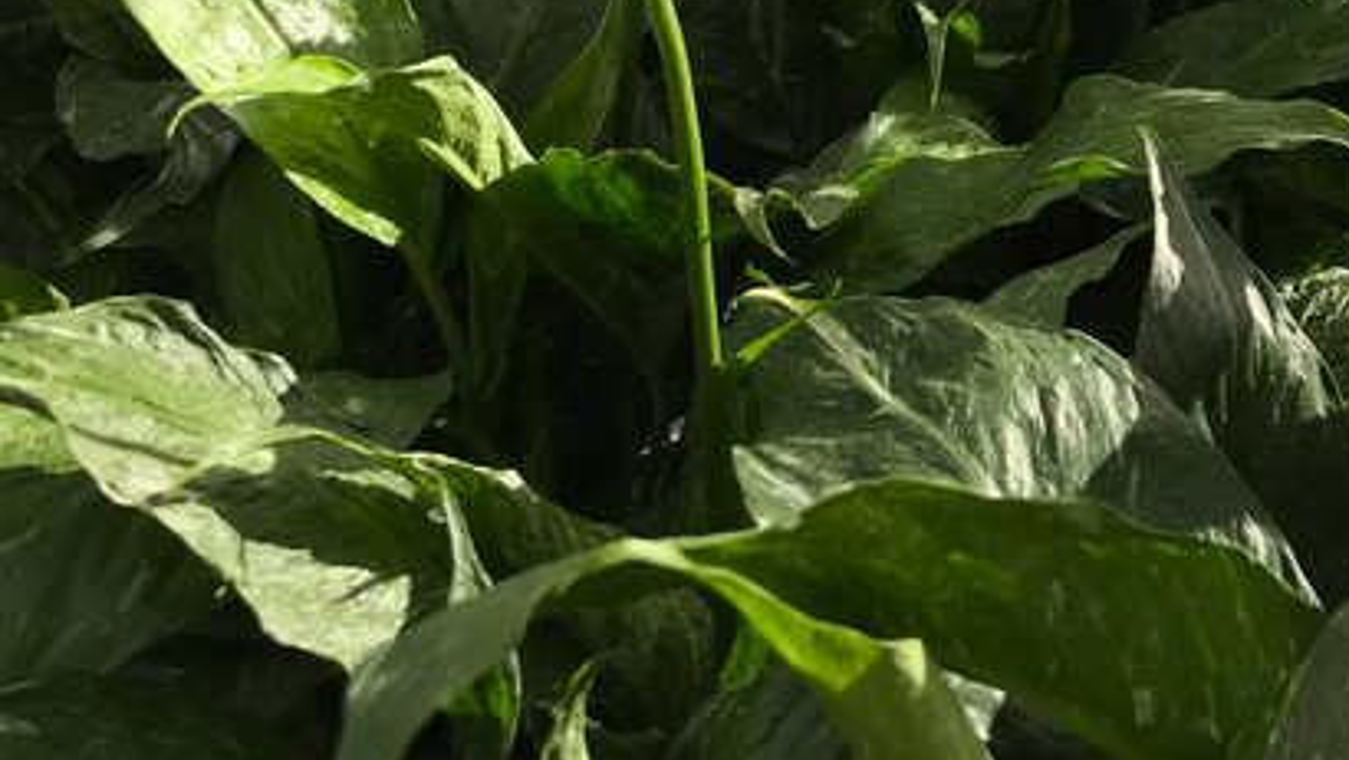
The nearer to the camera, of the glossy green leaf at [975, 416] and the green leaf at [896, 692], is the green leaf.
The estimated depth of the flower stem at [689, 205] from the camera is 89 centimetres.
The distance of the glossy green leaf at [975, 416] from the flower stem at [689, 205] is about 11 centimetres.
